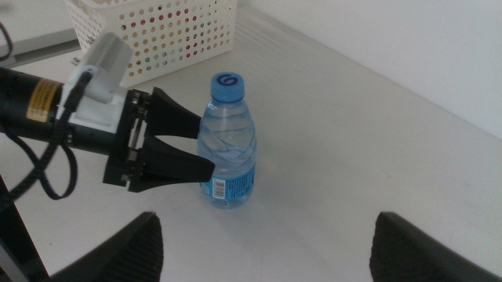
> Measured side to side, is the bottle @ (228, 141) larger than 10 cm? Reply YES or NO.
NO
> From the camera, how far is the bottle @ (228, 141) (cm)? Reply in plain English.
Seen from the camera, the bottle @ (228, 141) lies at a depth of 34.7 cm.
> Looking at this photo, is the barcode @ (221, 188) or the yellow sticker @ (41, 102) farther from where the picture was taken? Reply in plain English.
Between the yellow sticker @ (41, 102) and the barcode @ (221, 188), the one that lies farther from the camera is the barcode.
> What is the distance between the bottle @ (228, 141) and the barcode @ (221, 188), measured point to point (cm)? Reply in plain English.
The distance of the bottle @ (228, 141) from the barcode @ (221, 188) is about 6.4 cm.
